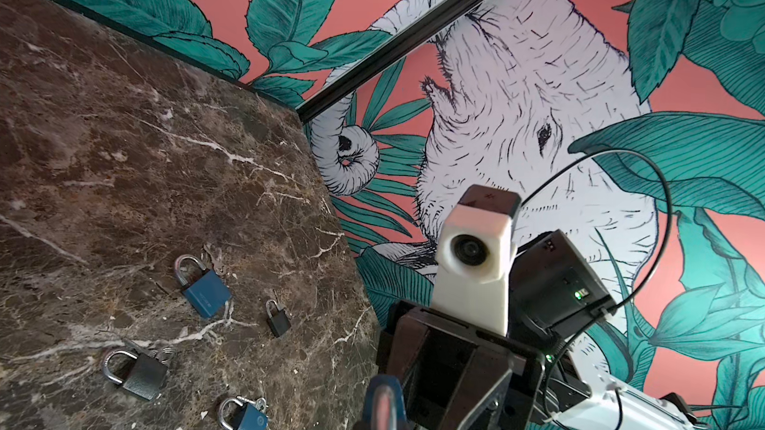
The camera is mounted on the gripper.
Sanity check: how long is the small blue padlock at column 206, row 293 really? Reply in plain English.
The maximum extent of the small blue padlock at column 206, row 293 is roughly 7.4 cm.
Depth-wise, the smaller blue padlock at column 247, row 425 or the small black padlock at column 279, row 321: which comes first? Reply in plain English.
Between the small black padlock at column 279, row 321 and the smaller blue padlock at column 247, row 425, the nearer to the camera turns out to be the smaller blue padlock.
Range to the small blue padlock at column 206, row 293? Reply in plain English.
From where the picture was taken, the small blue padlock at column 206, row 293 is about 36.9 cm away.
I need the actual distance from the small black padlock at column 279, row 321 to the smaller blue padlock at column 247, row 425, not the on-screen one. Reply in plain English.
The vector from the small black padlock at column 279, row 321 to the smaller blue padlock at column 247, row 425 has a length of 13.7 cm.
